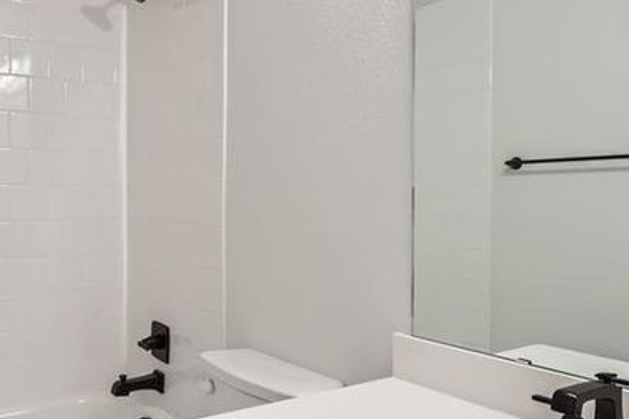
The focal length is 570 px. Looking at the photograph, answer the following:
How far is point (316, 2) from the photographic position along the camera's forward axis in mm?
1547

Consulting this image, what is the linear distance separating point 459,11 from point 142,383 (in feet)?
5.51

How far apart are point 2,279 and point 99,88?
0.92 meters

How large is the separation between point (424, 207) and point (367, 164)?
198 mm

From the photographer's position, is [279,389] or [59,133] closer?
[279,389]

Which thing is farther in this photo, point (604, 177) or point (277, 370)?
point (277, 370)

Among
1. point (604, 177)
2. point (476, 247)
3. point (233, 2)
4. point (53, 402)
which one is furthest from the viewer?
point (53, 402)

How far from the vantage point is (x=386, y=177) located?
139 cm

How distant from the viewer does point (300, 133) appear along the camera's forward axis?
161cm

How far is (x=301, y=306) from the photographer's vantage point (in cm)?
161

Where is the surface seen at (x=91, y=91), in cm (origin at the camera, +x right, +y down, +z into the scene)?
(-98, -52, 234)

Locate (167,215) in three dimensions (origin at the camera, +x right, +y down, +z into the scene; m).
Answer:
(-0.59, 0.02, 2.17)

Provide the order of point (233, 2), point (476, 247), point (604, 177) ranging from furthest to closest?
point (233, 2) → point (476, 247) → point (604, 177)

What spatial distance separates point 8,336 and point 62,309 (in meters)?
0.24

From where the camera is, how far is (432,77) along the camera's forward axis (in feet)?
4.22

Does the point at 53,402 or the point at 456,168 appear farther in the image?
the point at 53,402

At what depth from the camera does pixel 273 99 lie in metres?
1.69

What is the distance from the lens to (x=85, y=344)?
2.33 meters

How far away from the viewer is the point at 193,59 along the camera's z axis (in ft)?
6.59

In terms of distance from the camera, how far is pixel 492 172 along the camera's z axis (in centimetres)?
119

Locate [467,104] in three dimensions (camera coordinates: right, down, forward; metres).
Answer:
(0.29, -0.21, 1.23)

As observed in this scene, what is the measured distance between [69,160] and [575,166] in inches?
75.4

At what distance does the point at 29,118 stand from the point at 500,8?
1810 mm
